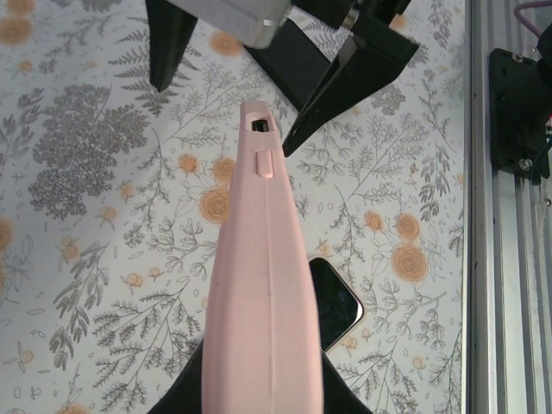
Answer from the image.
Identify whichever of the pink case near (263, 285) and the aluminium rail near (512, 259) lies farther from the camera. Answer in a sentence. The aluminium rail is further.
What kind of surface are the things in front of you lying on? A pale, floral-patterned surface
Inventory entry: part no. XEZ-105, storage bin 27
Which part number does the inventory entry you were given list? The entry lists part number XEZ-105.
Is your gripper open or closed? Your gripper is partly open, with its black fingers on either side of the pink object.
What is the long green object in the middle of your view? It's pink, not green.
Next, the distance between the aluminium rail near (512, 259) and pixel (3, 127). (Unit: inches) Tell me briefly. ~21.6 inches
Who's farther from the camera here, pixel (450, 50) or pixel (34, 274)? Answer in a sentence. Pixel (450, 50), it's more distant.
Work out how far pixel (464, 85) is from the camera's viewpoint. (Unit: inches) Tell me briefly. About 20.4 inches from the camera.
